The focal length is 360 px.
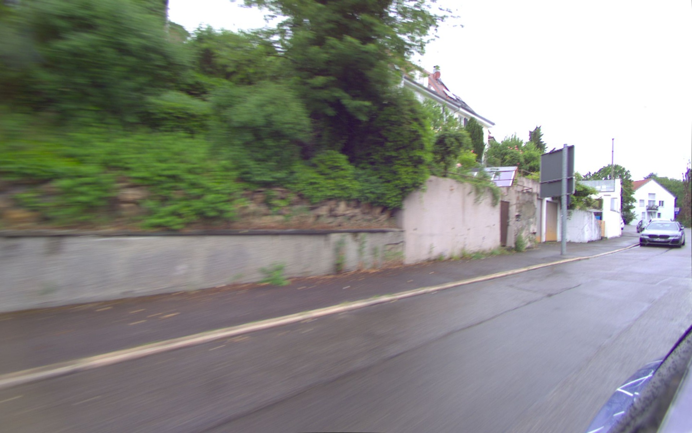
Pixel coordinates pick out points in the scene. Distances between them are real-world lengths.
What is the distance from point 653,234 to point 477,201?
15.5 m

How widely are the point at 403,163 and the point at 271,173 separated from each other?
3.93 meters

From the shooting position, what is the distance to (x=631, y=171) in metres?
74.8

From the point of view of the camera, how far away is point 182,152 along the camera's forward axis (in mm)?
6544

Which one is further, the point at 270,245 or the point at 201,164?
the point at 270,245

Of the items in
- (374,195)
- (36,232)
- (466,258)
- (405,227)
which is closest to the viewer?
(36,232)

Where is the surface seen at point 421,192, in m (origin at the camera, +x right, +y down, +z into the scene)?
(2.41, -0.56, 10.79)

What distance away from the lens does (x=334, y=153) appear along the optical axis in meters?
10.8

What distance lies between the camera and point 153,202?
20.6 ft

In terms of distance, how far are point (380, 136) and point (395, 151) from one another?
2.20ft

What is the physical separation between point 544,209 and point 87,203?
68.5ft

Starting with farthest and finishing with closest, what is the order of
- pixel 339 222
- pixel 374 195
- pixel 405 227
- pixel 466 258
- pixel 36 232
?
pixel 466 258
pixel 405 227
pixel 374 195
pixel 339 222
pixel 36 232

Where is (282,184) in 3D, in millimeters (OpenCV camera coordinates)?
(-1303, -595, 7936)

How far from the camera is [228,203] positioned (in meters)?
7.13

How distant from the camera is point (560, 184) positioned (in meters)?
15.4

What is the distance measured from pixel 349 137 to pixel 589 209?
60.4 ft

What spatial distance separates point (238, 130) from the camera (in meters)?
8.59

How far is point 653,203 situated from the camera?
79657mm

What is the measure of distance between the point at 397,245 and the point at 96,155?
7.30 m

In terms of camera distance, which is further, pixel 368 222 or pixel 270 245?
pixel 368 222

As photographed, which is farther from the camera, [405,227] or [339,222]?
[405,227]

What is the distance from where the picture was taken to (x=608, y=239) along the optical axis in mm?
23624

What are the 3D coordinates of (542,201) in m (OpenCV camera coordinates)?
(11.13, -0.55, 19.80)
